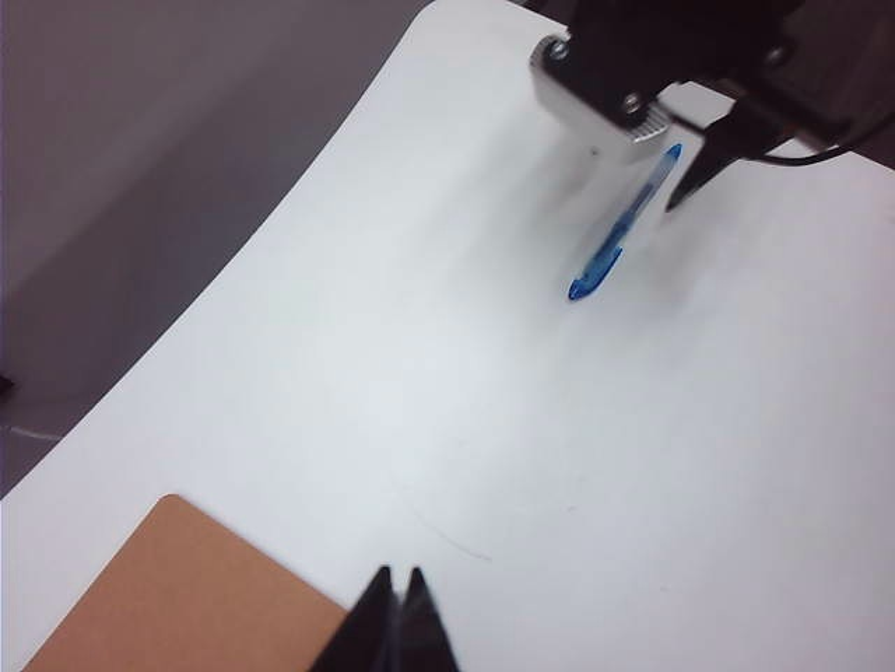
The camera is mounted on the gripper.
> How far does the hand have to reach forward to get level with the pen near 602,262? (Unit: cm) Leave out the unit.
32.1
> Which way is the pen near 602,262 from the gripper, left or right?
right
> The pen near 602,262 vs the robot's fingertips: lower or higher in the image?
higher
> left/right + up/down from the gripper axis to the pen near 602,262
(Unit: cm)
right 9.9 and down 7.8
